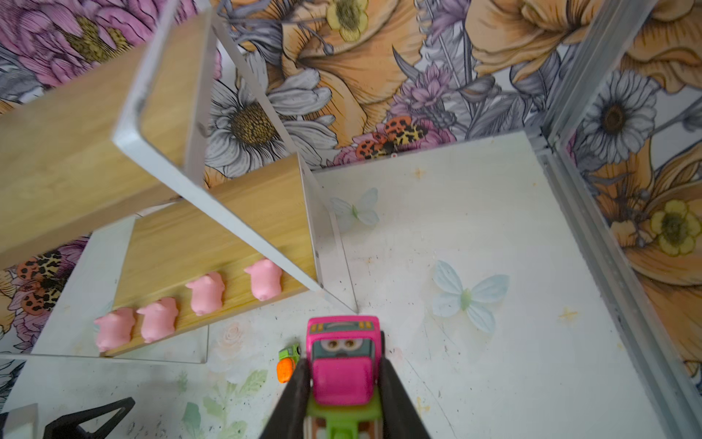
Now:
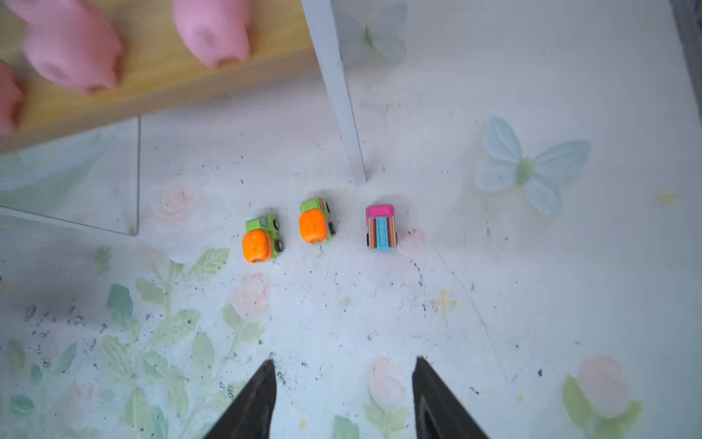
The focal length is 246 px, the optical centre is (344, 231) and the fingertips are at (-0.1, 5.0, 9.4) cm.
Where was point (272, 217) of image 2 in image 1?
[296, 345]
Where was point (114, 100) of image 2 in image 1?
[220, 314]
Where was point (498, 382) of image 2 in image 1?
out of view
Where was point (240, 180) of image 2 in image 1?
[275, 317]
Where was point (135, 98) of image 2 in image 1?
[228, 312]
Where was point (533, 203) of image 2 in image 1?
[474, 324]
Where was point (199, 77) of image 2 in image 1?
[255, 302]
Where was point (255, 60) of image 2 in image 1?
[282, 293]
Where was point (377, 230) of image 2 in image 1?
[367, 350]
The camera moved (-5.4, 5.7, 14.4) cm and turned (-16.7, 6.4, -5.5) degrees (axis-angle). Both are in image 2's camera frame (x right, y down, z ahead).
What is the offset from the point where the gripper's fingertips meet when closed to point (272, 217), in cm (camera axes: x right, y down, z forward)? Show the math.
Match in image 1: (296, 345)
Lens distortion: small, but non-square pixels can throw off triangulation
Estimated depth ≈ 26.7 cm
Right of the camera = (x - centre x) × depth / focal length = (272 - 344) × 26.7 / 246 = -7.8 cm
Down from the camera = (y - centre y) × depth / focal length = (217 - 231) × 26.7 / 246 = -1.5 cm
From the fingertips = (right, down, depth) - fingertips = (-7.8, -1.5, 26.7) - (-0.1, 5.0, 9.4) = (-7.7, -6.5, 17.3) cm
Is that point where the fingertips would close? no
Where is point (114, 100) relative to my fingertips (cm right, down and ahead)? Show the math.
Match in image 1: (220, 314)
Lens distortion: small, but non-square pixels can throw off triangulation
Estimated depth ≈ 13.1 cm
Right of the camera ≈ -12.2 cm
Down from the camera ≈ -6.6 cm
From the fingertips = (right, down, depth) - fingertips = (-12.2, -6.6, 13.1) - (-0.1, 5.0, 9.4) = (-12.1, -11.6, 3.7) cm
Is that point where the fingertips would close? no
